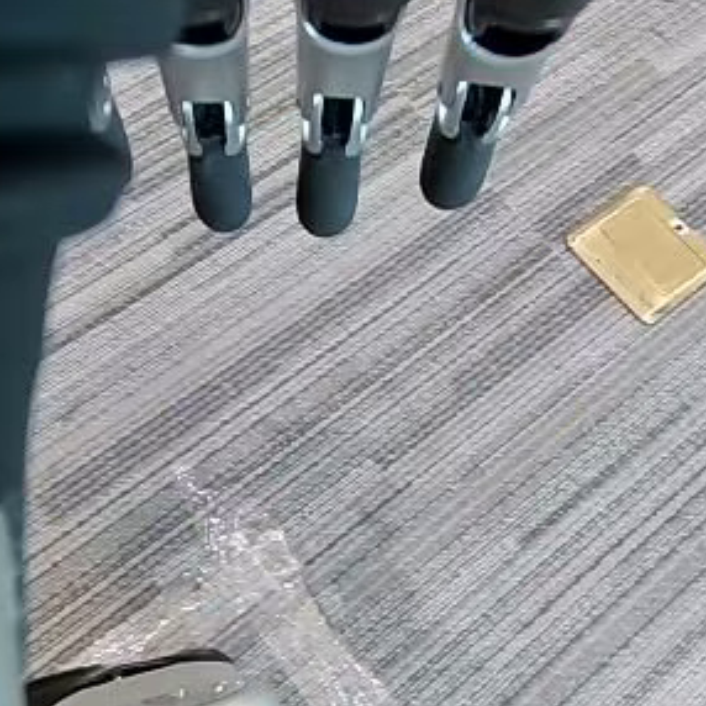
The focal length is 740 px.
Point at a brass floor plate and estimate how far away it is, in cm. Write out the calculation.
Position in the image: (640, 253)
Edges: (604, 210), (688, 294)
Size in the image = √((688 - 604)² + (294 - 210)²) = 119 px
Real size ≈ 12.1 cm
Depth = focal length × real size / size in the image = 740 × 12.1 / 119 = 75.2 cm
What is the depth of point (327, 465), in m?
0.684
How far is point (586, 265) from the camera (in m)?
0.769
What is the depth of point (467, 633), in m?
0.643
